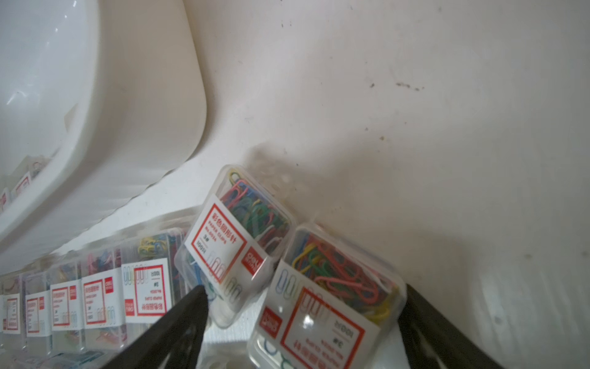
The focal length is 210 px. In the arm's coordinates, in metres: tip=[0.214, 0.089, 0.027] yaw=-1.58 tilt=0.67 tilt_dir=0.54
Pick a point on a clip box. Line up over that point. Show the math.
Clip box: at (328, 297)
Where the gripper would land: (300, 299)
Gap right in the image ~ 0.015 m
Gap up in the image ~ 0.006 m
Image right, in the arm's axes = (cos(yaw), sin(yaw)) = (cos(-1.58), sin(-1.58)) = (-0.009, -1.000)
Image up, in the arm's axes = (-sin(yaw), cos(yaw)) = (1.000, -0.009)
Move = gap right * image right + gap up * image up = 0.015 * (-0.009, -1.000) + 0.006 * (1.000, -0.009) = (0.006, -0.015) m
New position = tip + move = (0.214, 0.089) + (0.006, -0.015) = (0.220, 0.074) m
Distance to move = sqrt(0.006**2 + (-0.015)**2) = 0.016 m
Lined up before moving (within 0.02 m)? 0.016 < 0.02, so yes
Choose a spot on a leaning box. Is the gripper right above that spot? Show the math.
Leaning box: at (240, 243)
Where the gripper would land: (300, 299)
Gap right in the image ~ -0.029 m
Gap up in the image ~ 0.023 m
Image right, in the arm's axes = (cos(yaw), sin(yaw)) = (cos(-1.58), sin(-1.58)) = (-0.009, -1.000)
Image up, in the arm's axes = (-sin(yaw), cos(yaw)) = (1.000, -0.009)
Move = gap right * image right + gap up * image up = -0.029 * (-0.009, -1.000) + 0.023 * (1.000, -0.009) = (0.023, 0.029) m
New position = tip + move = (0.214, 0.089) + (0.023, 0.029) = (0.237, 0.118) m
Distance to move = sqrt(0.023**2 + 0.029**2) = 0.037 m
Lined up (within 0.02 m)? 0.037 >= 0.02, so no
